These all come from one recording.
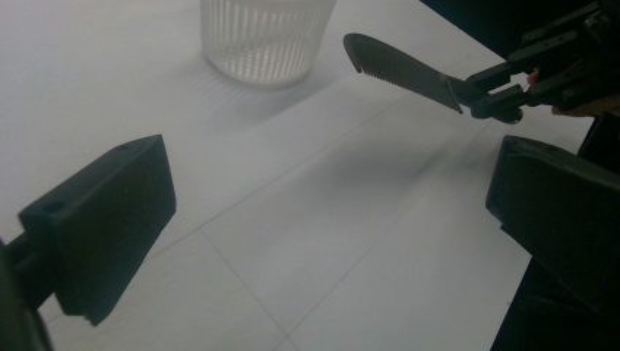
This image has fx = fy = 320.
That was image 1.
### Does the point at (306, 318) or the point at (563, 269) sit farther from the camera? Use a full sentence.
In this photo, of the point at (306, 318) and the point at (563, 269), the more distant one is the point at (306, 318).

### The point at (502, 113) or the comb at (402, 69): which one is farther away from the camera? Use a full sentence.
Between the point at (502, 113) and the comb at (402, 69), the greater distance from the camera belongs to the point at (502, 113).

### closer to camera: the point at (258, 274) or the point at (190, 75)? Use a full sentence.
Comparing the point at (258, 274) and the point at (190, 75), the smaller distance from the camera belongs to the point at (258, 274).

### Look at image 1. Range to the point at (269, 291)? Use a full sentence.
The depth of the point at (269, 291) is 0.209 m.

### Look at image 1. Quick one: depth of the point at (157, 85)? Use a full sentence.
Seen from the camera, the point at (157, 85) lies at a depth of 0.284 m.

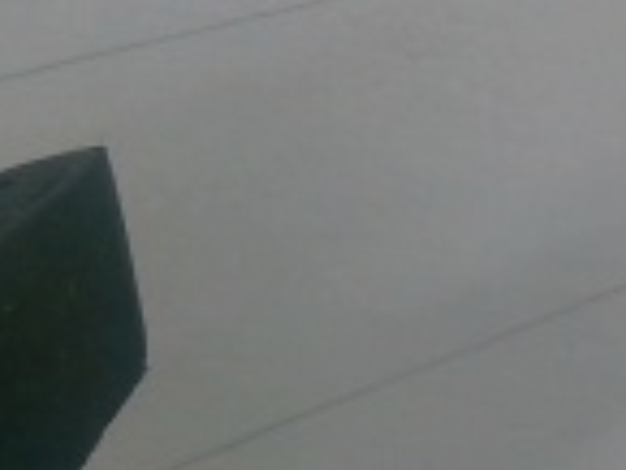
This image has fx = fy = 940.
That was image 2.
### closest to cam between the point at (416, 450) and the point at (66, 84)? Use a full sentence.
When the point at (416, 450) and the point at (66, 84) are compared by distance to the camera, the closer is the point at (416, 450).

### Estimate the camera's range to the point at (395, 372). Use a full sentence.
The distance between the lens and the point at (395, 372) is 0.185 m.

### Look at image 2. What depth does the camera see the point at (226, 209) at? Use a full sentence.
The distance between the camera and the point at (226, 209) comes out to 0.202 m.

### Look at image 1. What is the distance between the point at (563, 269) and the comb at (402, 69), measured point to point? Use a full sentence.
The point at (563, 269) and the comb at (402, 69) are 0.190 m apart.

